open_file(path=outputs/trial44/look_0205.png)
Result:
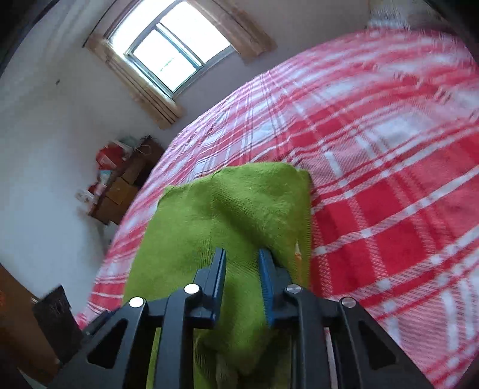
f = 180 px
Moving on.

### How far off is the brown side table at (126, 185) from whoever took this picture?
It's 1643 mm away.

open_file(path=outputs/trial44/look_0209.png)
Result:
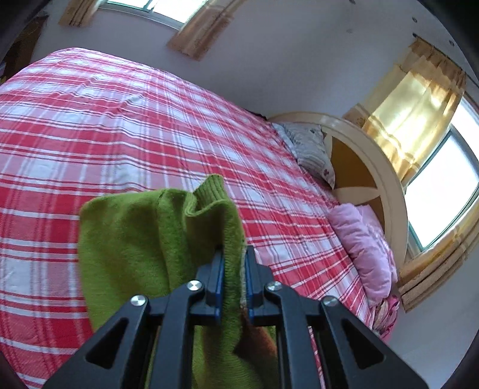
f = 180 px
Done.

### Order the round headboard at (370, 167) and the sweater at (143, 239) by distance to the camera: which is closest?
It looks like the sweater is nearer.

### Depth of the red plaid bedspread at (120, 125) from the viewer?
It's about 328 mm away.

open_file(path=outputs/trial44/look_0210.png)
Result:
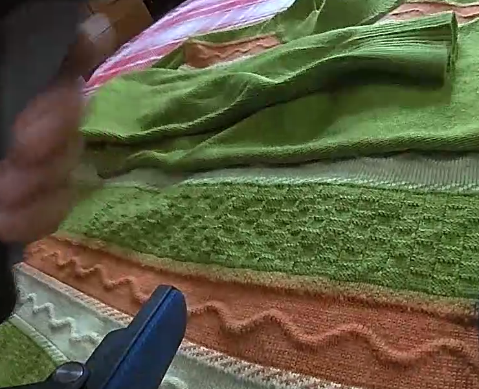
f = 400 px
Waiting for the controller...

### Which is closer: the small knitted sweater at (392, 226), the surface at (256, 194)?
The small knitted sweater at (392, 226) sits closer.

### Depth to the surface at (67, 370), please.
Around 77 mm.

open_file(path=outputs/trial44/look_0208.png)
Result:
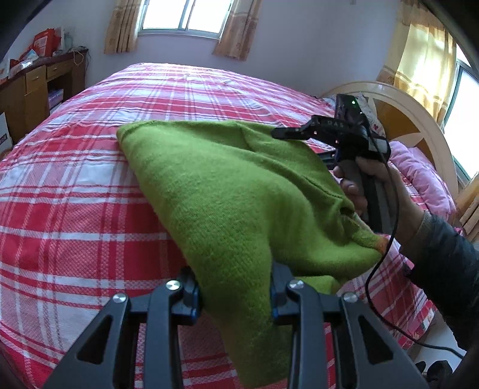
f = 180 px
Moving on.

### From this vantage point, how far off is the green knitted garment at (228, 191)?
About 106 mm.

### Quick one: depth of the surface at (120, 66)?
About 1310 mm.

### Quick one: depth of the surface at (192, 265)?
It's roughly 86 mm from the lens.

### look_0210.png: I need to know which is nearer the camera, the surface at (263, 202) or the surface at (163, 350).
The surface at (163, 350) is nearer the lens.

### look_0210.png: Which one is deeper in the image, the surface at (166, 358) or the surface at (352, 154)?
That's the surface at (352, 154).

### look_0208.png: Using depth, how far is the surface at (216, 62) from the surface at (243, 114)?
About 1860 mm apart.

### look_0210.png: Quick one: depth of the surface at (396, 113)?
About 173 mm from the camera.

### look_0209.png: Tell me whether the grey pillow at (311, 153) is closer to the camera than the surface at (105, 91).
no

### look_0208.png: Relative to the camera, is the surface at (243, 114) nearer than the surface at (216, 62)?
yes

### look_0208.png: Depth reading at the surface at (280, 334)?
That's 70 mm.

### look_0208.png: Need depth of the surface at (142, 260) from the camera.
126 mm, roughly.

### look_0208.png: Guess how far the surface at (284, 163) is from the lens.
Somewhere near 193 mm.

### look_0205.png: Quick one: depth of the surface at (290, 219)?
The depth is 128 mm.

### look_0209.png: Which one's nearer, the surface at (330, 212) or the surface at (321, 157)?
The surface at (330, 212).

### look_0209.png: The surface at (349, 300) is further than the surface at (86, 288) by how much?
331 mm, approximately.

